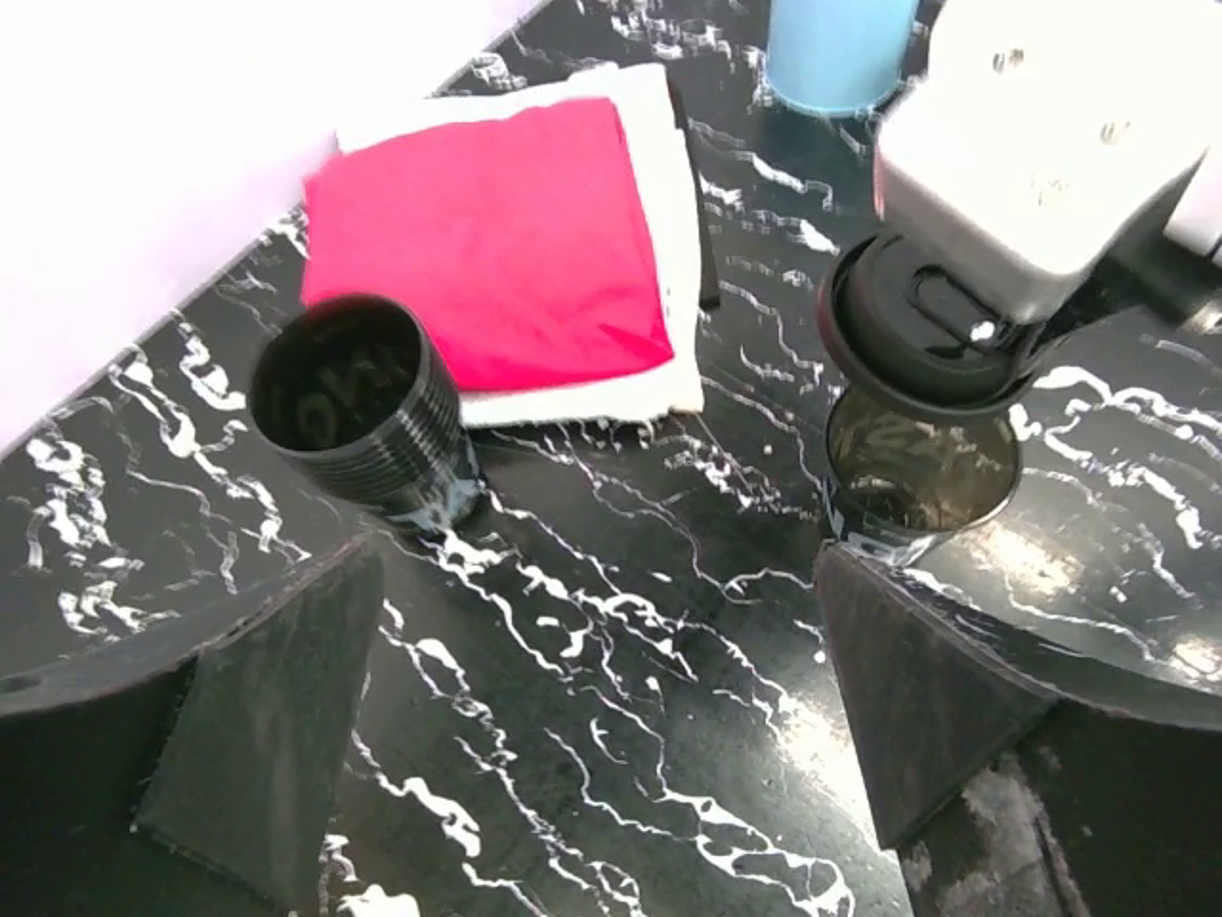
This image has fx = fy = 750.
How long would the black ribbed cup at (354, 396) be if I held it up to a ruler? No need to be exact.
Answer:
14 cm.
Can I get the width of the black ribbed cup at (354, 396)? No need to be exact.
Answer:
8 cm.
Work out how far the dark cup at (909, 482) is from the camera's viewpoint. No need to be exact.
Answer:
33 cm.
